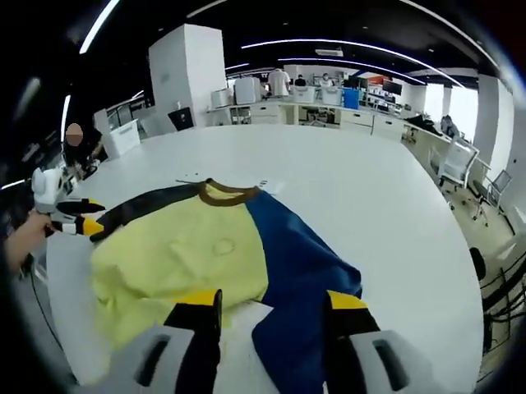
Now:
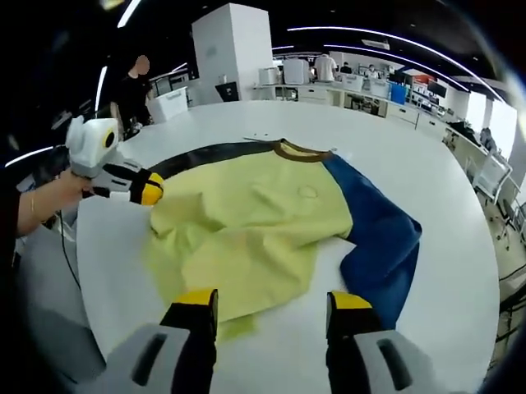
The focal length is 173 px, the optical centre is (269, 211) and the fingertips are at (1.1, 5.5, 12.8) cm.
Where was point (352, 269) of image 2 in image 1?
[264, 340]
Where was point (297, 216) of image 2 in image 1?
[209, 279]
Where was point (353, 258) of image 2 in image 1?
[266, 327]
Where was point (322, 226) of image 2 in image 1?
[234, 289]
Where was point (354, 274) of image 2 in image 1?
[265, 346]
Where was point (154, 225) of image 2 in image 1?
[95, 292]
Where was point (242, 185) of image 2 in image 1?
[162, 243]
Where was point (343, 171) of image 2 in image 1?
[267, 213]
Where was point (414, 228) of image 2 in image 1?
[349, 279]
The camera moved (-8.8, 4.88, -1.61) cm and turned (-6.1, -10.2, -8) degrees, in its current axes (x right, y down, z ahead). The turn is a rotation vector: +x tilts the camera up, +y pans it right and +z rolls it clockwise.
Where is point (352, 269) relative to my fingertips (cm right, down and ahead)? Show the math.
Same point in image 1: (264, 340)
Lens distortion: too large to triangulate
Depth by eye ≈ 16.4 cm
Right of the camera ≈ 8.9 cm
Down from the camera ≈ 6.3 cm
Offset = (right, down, depth) - fingertips = (8.9, 6.3, 16.4) - (1.1, 5.5, 12.8) = (7.8, 0.8, 3.6) cm
Would closing now pinch that exact spot? no
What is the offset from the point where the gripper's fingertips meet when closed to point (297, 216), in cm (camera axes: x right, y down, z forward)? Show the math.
Same point in image 1: (209, 279)
Lens distortion: too large to triangulate
Depth by eye ≈ 23.5 cm
Right of the camera = (x - centre x) * depth / focal length = (297 - 269) * 23.5 / 173 = 3.8 cm
Down from the camera = (y - centre y) * depth / focal length = (216 - 211) * 23.5 / 173 = 0.7 cm
Offset = (right, down, depth) - fingertips = (3.8, 0.7, 23.5) - (1.1, 5.5, 12.8) = (2.7, -4.8, 10.7) cm
Would closing now pinch that exact spot? no
